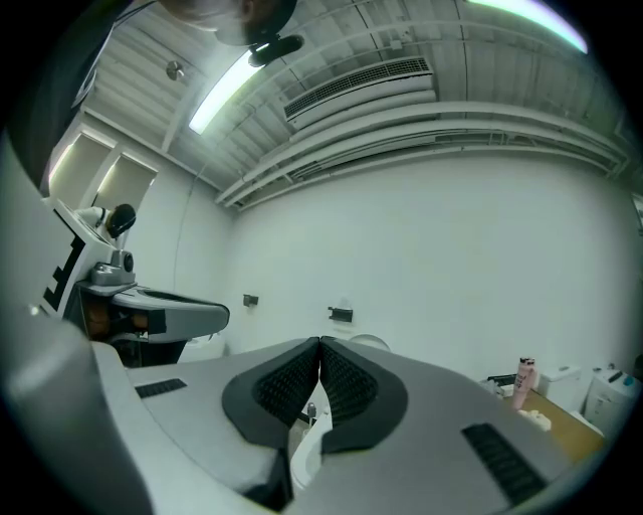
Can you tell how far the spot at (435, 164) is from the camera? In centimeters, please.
112.1 centimeters.

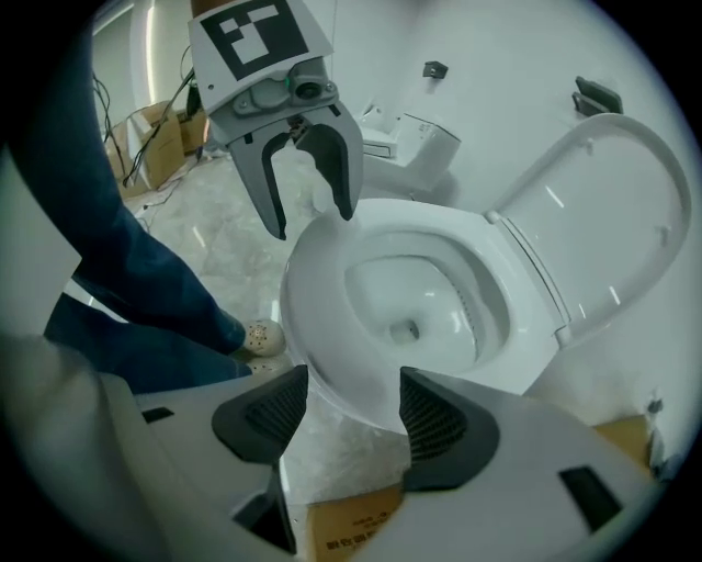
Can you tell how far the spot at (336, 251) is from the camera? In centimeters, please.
18.2 centimeters.

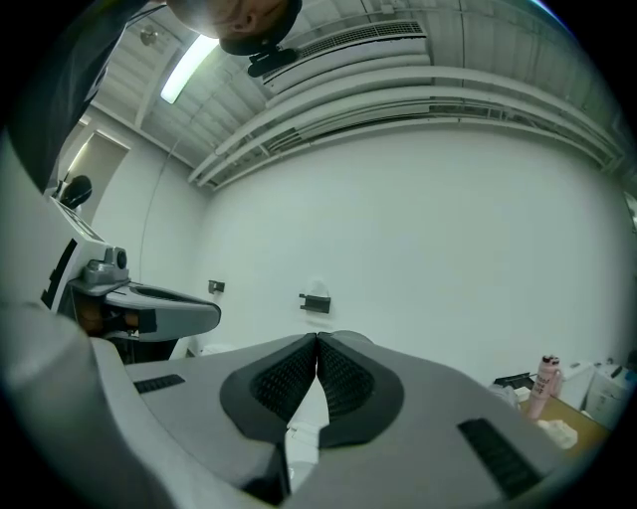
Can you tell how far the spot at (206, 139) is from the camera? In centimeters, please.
155.6 centimeters.

